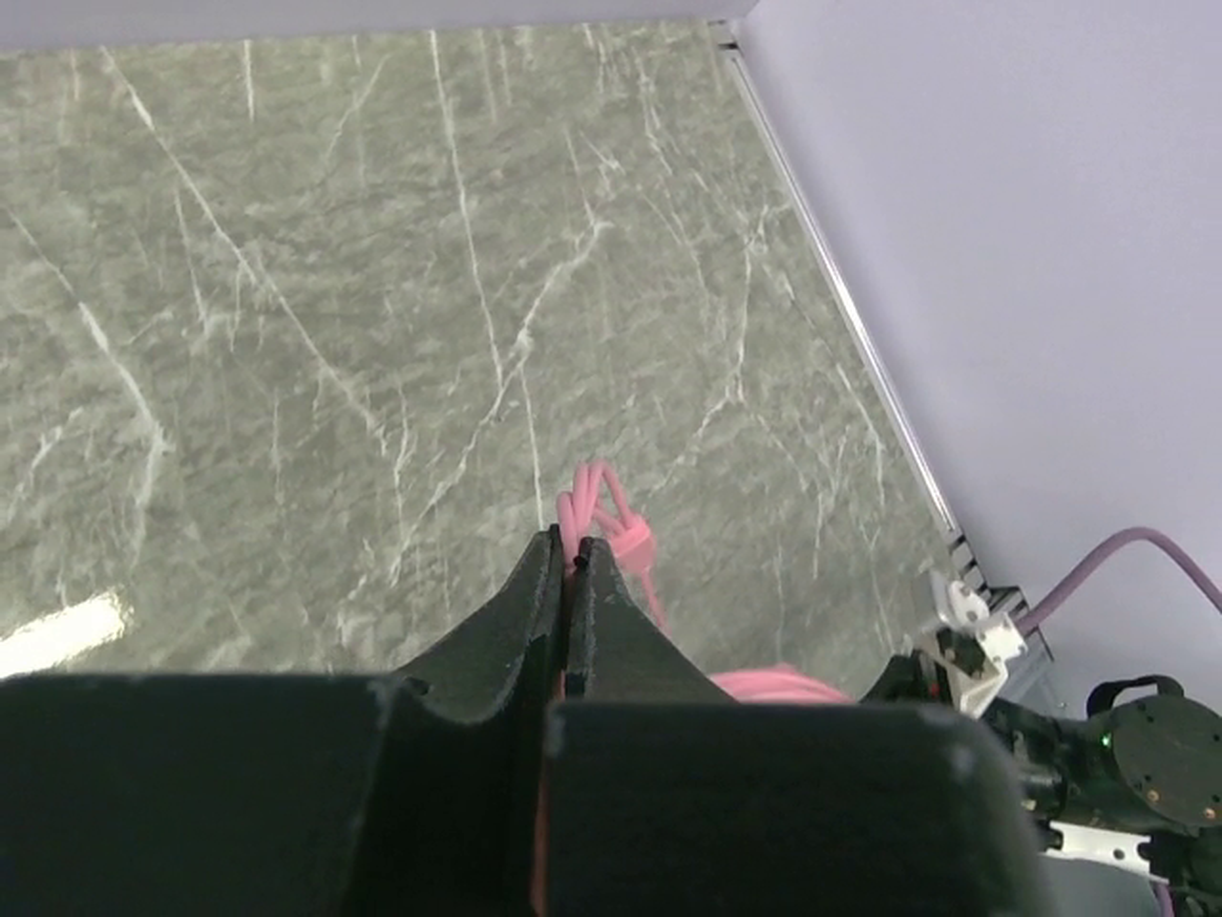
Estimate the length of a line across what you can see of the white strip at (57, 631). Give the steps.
Real size ≈ 2.8 cm
Opposite edges: (50, 613), (68, 659)
Size in pixels = sqrt((68 - 50)^2 + (659 - 613)^2) = 49 px
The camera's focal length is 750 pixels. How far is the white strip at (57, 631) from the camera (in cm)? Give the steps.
Distance from the camera = focal length * real size / size in pixels = 750 * 2.8 / 49 = 42.9 cm
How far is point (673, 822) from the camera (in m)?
0.029
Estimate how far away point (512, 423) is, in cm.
57.4
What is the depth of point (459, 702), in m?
0.070
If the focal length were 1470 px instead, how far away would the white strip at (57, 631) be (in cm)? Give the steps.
Distance from the camera = focal length * real size / size in pixels = 1470 * 2.8 / 49 = 84.0 cm
